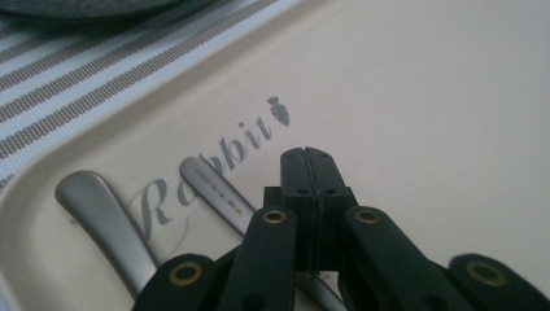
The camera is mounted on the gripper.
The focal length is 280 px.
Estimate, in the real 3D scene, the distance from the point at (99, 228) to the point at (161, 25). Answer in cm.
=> 13.8
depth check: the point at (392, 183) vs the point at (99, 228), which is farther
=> point at (392, 183)
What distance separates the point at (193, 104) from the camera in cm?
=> 14.8
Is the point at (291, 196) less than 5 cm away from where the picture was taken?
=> no
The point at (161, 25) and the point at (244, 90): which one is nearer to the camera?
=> point at (244, 90)
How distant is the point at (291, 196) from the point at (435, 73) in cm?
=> 14.1
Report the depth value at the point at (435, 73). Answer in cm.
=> 16.7
